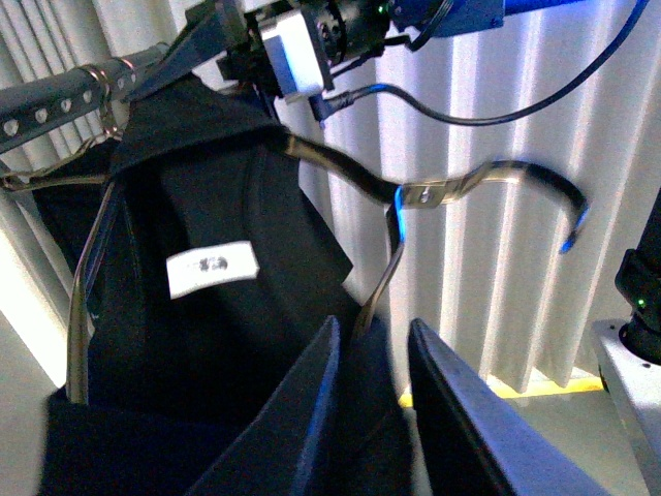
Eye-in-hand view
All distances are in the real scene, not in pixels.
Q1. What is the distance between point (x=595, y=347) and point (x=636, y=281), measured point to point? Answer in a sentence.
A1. The real-world distance between point (x=595, y=347) and point (x=636, y=281) is approximately 13.4 cm.

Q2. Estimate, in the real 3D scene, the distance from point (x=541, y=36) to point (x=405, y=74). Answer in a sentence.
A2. Point (x=541, y=36) and point (x=405, y=74) are 27.7 cm apart.

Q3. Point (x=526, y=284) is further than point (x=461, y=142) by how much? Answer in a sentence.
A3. The depth gap between point (x=461, y=142) and the farther point (x=526, y=284) is 29.2 cm.

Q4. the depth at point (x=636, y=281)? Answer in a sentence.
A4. Point (x=636, y=281) lies at roughly 44.7 cm from the camera.

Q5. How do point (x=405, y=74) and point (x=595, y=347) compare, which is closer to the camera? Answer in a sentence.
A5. Between point (x=405, y=74) and point (x=595, y=347), the one more in the foreground is point (x=595, y=347).

